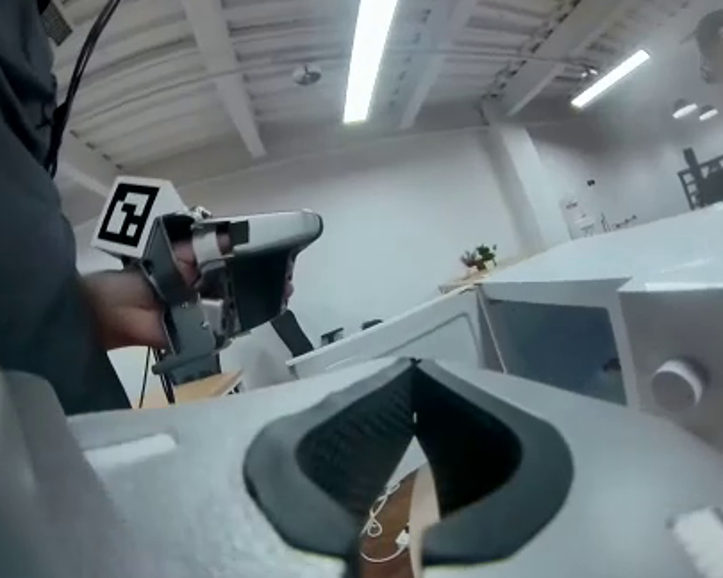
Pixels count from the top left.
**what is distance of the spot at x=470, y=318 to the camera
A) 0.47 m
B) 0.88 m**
A

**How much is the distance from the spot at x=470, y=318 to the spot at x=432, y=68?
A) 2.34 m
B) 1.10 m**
A

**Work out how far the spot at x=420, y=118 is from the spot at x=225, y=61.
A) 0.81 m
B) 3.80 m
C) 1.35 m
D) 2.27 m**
D

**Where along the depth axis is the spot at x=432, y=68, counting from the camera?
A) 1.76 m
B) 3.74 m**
A

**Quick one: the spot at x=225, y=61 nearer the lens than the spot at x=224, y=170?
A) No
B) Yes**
B

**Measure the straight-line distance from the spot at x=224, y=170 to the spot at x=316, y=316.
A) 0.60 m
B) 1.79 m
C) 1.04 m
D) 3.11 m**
B

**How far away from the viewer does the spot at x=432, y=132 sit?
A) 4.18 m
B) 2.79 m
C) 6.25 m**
B

